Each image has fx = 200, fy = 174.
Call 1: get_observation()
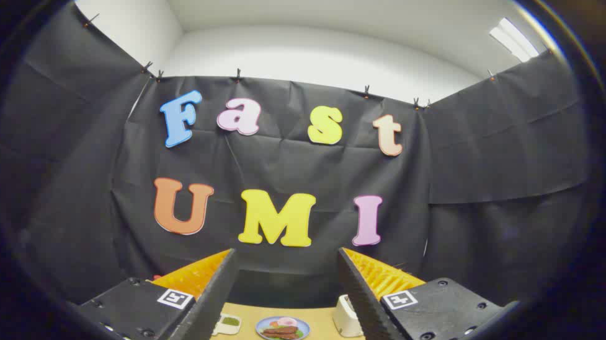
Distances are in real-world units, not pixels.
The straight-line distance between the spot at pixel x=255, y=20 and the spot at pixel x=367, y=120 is 6.7ft.
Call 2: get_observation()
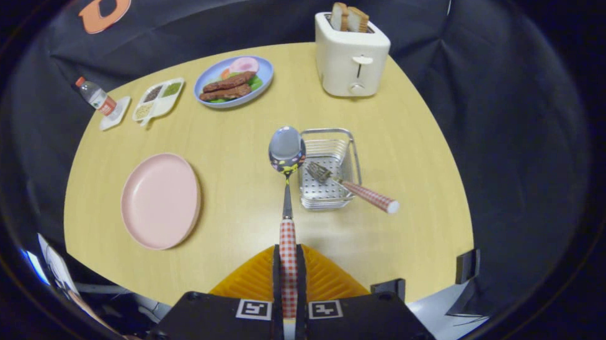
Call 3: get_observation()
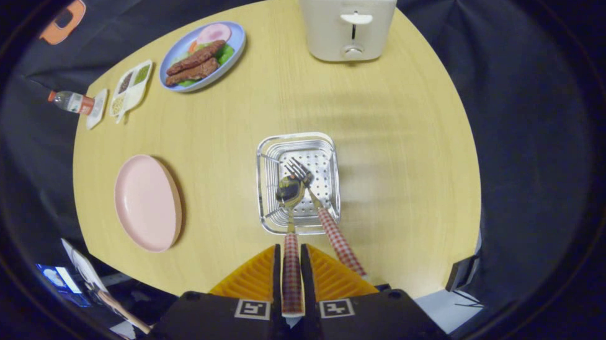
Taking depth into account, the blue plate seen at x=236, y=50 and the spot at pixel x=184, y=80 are 0.4ft apart.
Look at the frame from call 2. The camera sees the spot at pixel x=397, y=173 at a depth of 1.1ft.
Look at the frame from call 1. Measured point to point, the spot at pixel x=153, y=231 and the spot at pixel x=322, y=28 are 9.1ft apart.
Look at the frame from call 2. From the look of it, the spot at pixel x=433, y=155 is 1.1ft from the camera.
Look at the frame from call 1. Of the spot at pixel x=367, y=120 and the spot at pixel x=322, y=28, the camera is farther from the spot at pixel x=322, y=28.
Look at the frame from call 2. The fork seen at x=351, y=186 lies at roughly 0.7ft from the camera.
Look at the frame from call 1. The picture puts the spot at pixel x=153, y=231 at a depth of 2.4ft.
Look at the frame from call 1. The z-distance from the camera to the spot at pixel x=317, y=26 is 5.9ft.
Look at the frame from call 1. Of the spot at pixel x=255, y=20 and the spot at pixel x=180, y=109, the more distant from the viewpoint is the spot at pixel x=255, y=20.
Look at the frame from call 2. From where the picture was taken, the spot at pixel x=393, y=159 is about 1.1ft away.
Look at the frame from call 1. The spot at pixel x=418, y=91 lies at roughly 5.9ft from the camera.
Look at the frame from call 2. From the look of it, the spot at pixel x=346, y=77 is 1.1ft from the camera.
